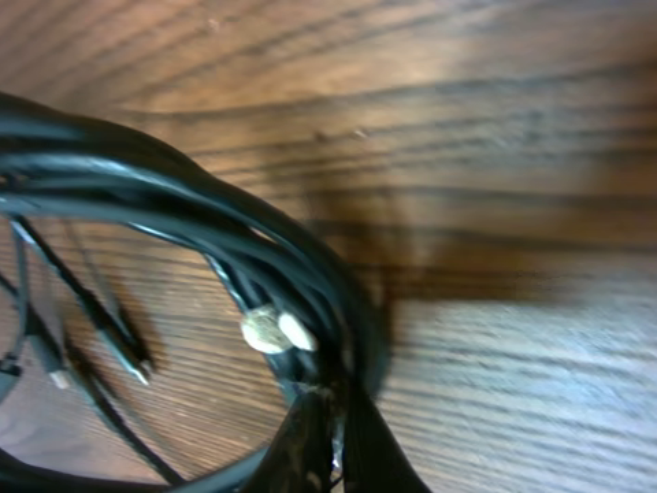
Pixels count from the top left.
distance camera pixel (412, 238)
approx. 0.105 meters
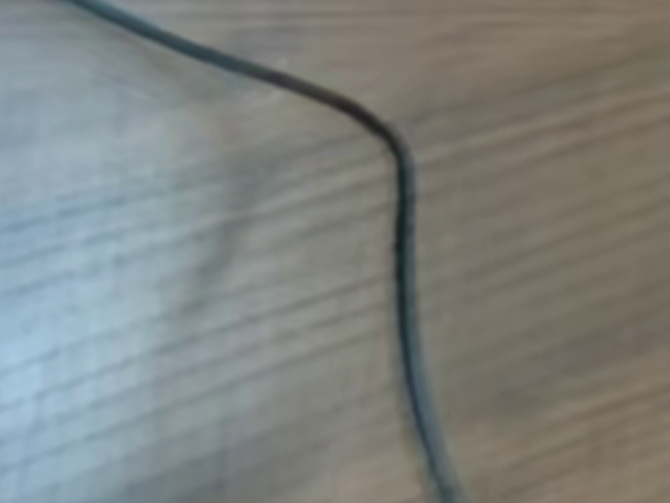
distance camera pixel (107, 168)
approx. 0.226 meters
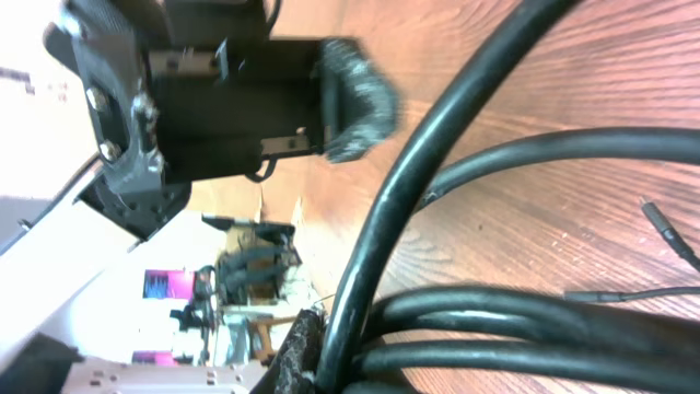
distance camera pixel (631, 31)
approx. 0.256 meters
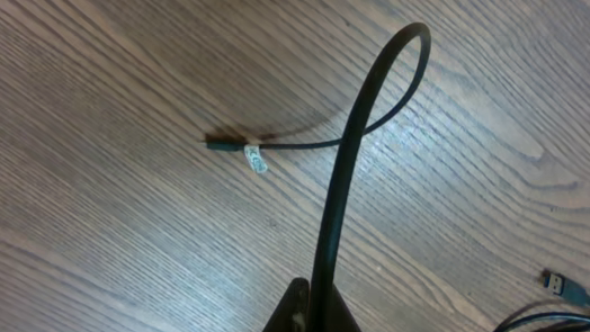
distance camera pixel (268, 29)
approx. 0.237 meters
